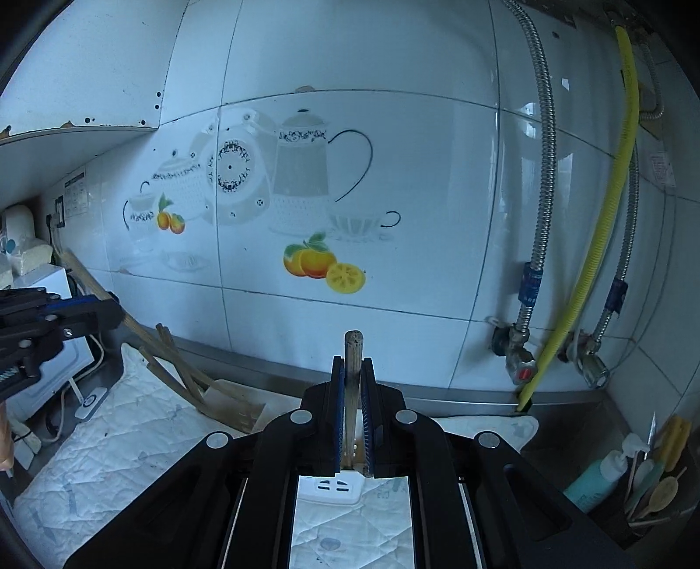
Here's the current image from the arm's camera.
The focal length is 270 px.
Prompt: depth from camera for the spot at pixel (258, 89)
(Unit: cm)
Response: Depth: 23.7 centimeters.

Prompt: Order the spot at pixel (288, 335) and the spot at pixel (366, 195) by distance to the camera: which is closest?
Response: The closer one is the spot at pixel (366, 195).

Prompt: How distant is the spot at pixel (187, 248) from the spot at pixel (288, 335) in cm?
Response: Roughly 19.8 centimeters in a straight line.

Prompt: How far does the camera sit from the spot at pixel (272, 406) in cm?
Response: Looks like 28.8 centimeters.

Prompt: Say the depth of the spot at pixel (498, 429). (Unit: cm)
Response: 31.3 centimeters.

Prompt: How much further away from here is the spot at pixel (187, 248) than the spot at pixel (505, 216) in cm?
Response: About 8.7 centimeters.

